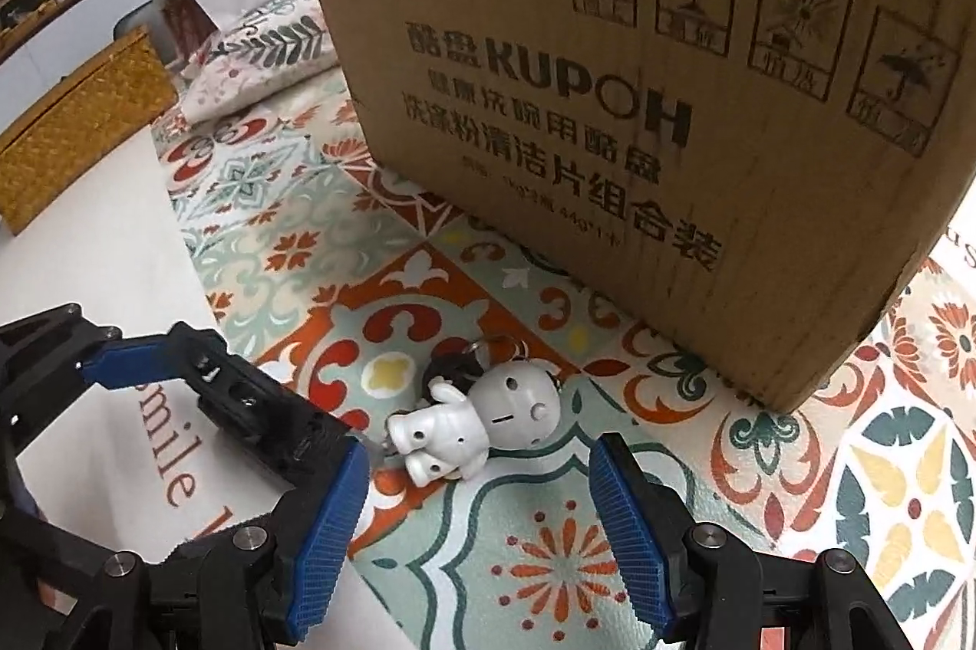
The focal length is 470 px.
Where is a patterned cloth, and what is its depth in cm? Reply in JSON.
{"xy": [518, 551], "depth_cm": 12.8}
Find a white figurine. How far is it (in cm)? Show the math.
Location: (509, 409)
Edges: (401, 454), (552, 378)
Span in pixels = sqrt((552 - 401)^2 + (454 - 378)^2) = 169 px
True span: about 4.8 cm
Depth = focal length * true span / span in pixels = 470 * 4.8 / 169 = 13.3 cm
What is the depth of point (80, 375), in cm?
11.8
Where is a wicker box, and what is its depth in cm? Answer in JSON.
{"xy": [122, 87], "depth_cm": 33.0}
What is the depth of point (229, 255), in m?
0.222
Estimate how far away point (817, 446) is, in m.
0.128
